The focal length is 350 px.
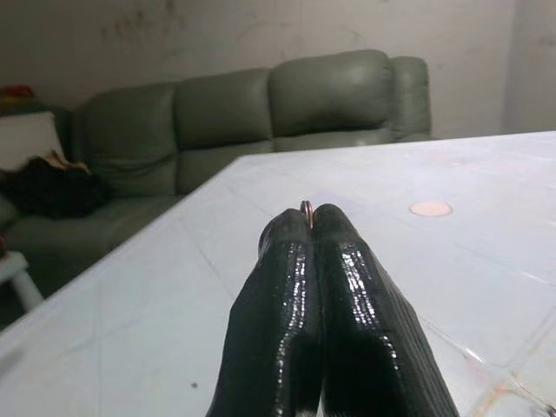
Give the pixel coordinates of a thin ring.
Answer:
(306, 207)

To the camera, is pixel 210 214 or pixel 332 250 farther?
pixel 210 214

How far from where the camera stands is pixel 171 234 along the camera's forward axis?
43.7 cm

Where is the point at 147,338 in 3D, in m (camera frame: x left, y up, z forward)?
(0.097, -0.103, 0.262)

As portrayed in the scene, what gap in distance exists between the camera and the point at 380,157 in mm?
712

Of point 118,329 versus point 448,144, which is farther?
point 448,144

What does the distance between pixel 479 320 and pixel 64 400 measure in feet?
0.91

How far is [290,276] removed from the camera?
0.206 ft

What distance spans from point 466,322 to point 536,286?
7.3 cm

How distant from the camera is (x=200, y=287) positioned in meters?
0.32

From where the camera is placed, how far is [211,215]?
0.48 m

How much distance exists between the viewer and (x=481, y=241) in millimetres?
329

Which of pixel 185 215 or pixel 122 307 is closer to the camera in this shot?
pixel 122 307

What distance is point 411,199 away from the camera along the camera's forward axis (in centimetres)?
44.2

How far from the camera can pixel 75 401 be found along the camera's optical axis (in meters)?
0.22

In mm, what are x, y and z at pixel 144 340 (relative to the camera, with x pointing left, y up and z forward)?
(98, -104, 261)
